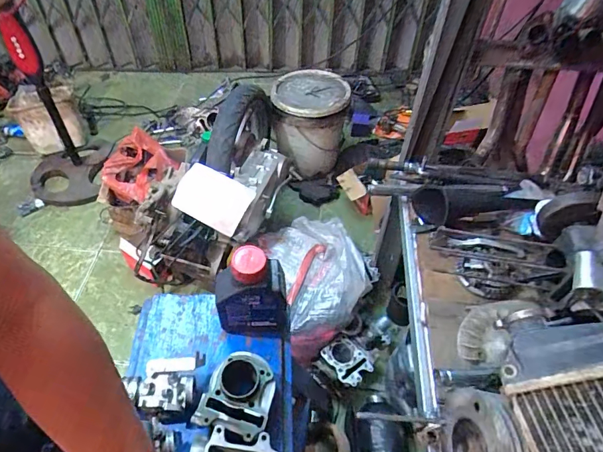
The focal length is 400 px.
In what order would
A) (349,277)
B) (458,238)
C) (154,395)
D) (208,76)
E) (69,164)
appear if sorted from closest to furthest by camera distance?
1. (154,395)
2. (458,238)
3. (349,277)
4. (69,164)
5. (208,76)

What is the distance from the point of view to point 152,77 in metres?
2.063

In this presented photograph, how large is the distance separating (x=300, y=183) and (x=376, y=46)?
876mm

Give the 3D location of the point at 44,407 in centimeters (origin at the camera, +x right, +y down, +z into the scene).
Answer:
(-21.2, 15.0, 30.9)

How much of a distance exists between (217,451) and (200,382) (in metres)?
0.124

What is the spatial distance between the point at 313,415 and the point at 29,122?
158.5 cm

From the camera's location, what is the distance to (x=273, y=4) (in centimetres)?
199.9

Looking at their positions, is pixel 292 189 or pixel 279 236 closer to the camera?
pixel 279 236

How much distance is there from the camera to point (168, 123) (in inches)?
69.84

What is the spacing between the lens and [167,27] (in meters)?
2.072

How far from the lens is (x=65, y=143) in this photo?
5.225 feet

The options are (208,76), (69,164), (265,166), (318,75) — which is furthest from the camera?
(208,76)

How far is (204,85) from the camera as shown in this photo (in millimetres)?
2063

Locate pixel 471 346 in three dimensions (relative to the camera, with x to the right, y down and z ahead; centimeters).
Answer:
(25.2, 18.1, 62.3)

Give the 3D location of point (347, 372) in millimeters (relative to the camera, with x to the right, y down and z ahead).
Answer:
(116, 379, 1042)

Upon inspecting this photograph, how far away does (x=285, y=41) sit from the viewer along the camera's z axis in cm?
208.7

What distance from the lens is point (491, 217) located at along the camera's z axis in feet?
2.694

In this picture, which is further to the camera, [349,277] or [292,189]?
[292,189]

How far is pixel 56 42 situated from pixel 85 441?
2.418 metres

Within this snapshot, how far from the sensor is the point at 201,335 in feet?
2.276

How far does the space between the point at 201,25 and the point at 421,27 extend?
112.5 centimetres

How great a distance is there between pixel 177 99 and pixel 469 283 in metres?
1.666
